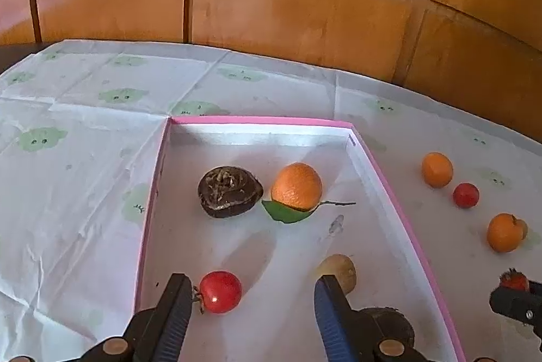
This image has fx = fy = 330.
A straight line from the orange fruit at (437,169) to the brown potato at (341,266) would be 18.7 centimetres long.
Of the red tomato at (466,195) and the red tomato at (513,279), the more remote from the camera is the red tomato at (466,195).
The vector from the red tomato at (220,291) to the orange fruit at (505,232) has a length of 27.3 centimetres.
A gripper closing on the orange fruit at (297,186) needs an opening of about 3.8 centimetres.
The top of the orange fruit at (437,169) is 2.2 centimetres above the table.
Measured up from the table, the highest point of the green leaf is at 1.7 centimetres.
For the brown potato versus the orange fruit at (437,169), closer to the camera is the brown potato.
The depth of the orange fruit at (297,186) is 24.7 centimetres.
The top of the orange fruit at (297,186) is 4.0 centimetres above the table.
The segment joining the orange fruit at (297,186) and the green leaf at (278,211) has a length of 2.5 centimetres.
